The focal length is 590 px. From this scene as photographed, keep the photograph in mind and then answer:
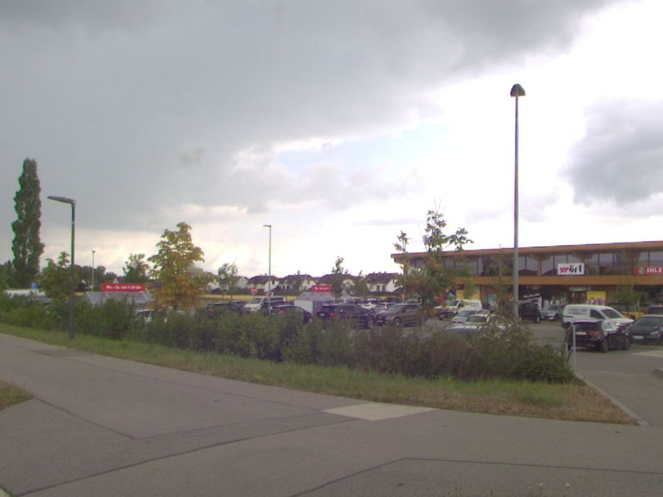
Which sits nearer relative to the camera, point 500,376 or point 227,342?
point 500,376

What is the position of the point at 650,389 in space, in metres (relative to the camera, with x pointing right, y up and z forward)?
(5.42, -2.31, 9.94)

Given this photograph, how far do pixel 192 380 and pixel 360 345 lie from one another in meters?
5.21

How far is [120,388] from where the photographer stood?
855 cm

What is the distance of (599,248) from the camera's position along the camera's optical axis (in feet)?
229

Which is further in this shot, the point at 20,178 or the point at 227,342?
the point at 20,178

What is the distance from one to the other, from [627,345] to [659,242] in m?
43.3

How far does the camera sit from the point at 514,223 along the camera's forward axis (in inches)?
671

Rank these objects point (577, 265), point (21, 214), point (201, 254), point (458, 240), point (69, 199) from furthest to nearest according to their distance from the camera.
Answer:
point (21, 214), point (577, 265), point (201, 254), point (69, 199), point (458, 240)

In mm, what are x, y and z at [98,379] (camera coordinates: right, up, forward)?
(-3749, -2024, 9428)

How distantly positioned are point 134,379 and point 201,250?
626 inches

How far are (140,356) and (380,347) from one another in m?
5.37

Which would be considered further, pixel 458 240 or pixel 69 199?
pixel 69 199

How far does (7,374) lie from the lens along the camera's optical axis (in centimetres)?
968

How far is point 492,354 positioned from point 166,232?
17.0m

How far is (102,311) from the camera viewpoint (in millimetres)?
24822

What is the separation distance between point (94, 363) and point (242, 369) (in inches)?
139

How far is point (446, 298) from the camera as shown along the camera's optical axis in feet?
49.6

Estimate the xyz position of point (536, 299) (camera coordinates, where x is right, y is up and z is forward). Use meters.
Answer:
(24.44, -5.87, 70.32)

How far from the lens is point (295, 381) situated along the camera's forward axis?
933 centimetres

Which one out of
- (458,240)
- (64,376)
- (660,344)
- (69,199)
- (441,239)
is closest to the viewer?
(64,376)

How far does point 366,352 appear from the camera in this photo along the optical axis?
12712 millimetres

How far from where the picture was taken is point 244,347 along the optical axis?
590 inches
